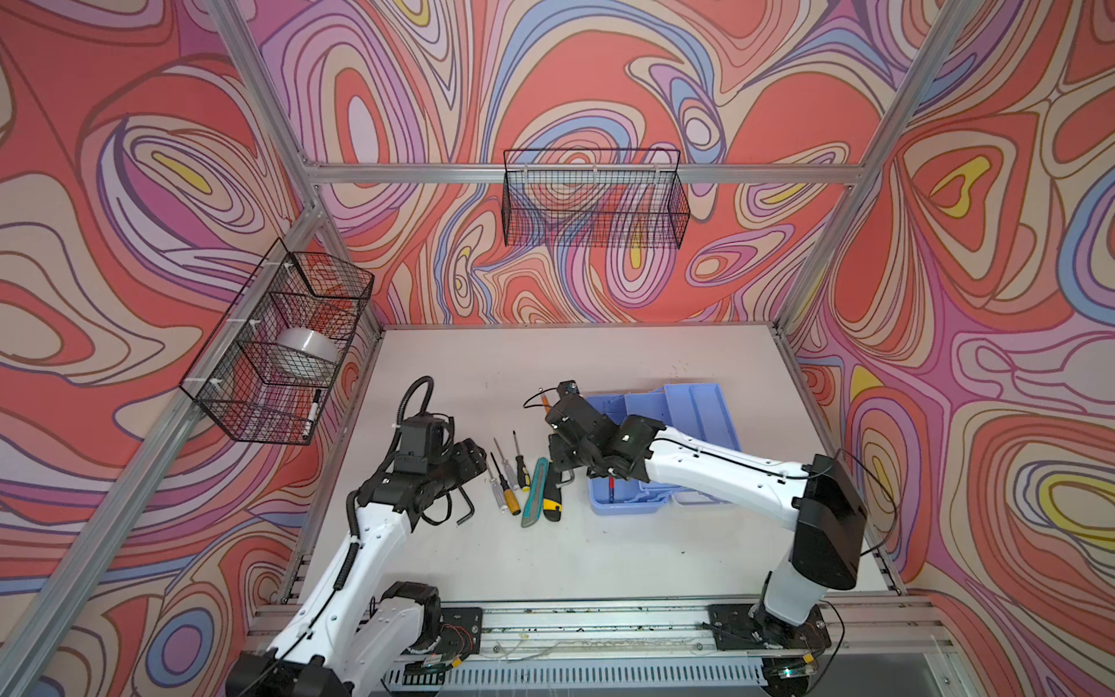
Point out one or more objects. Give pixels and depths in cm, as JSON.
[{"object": "grey duct tape roll", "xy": [313, 342], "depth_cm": 75.2}]
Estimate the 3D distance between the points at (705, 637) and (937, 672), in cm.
38.0
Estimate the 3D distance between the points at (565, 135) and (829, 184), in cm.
60.7
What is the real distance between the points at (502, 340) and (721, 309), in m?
0.657
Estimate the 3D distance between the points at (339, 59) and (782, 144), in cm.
89.5
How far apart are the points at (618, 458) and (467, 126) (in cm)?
74.2
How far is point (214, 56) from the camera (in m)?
0.731
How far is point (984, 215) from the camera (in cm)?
67.1
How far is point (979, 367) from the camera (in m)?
0.679
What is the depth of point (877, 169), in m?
0.906
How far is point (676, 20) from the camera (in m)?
0.757
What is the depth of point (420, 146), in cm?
90.4
